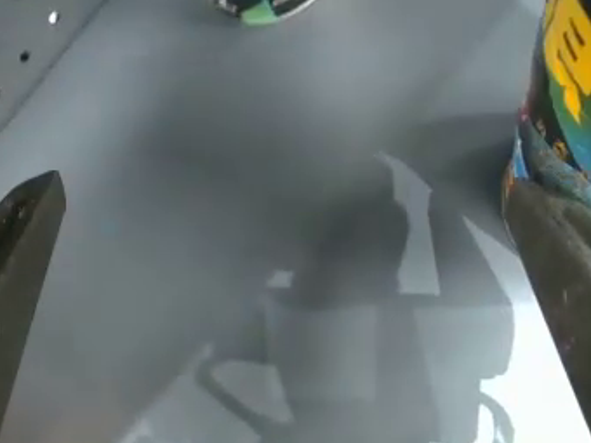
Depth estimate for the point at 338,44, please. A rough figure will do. 9 inches.
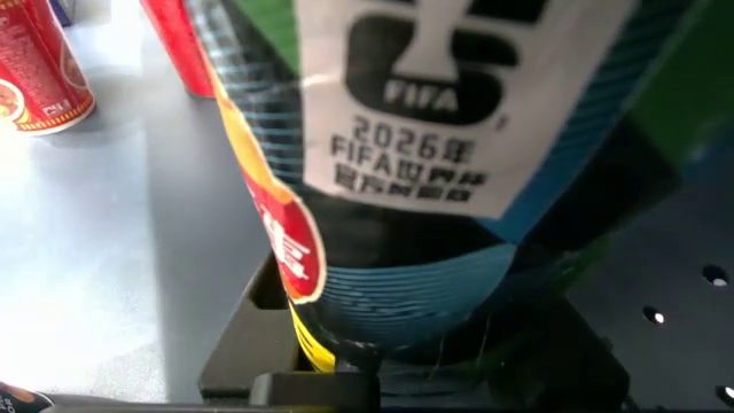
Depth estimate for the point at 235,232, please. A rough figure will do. 10 inches.
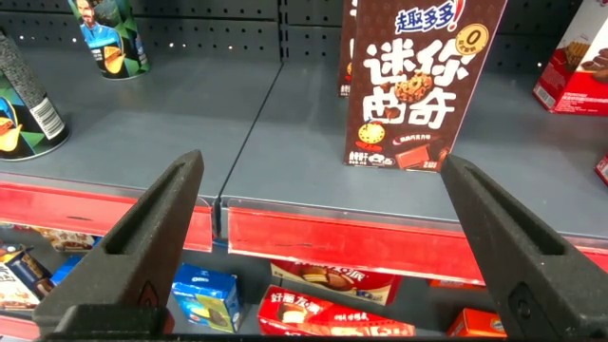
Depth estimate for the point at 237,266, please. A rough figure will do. 26 inches.
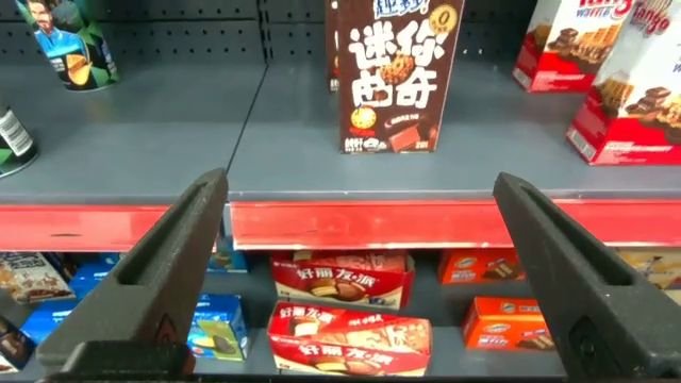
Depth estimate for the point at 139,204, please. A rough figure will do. 11 inches.
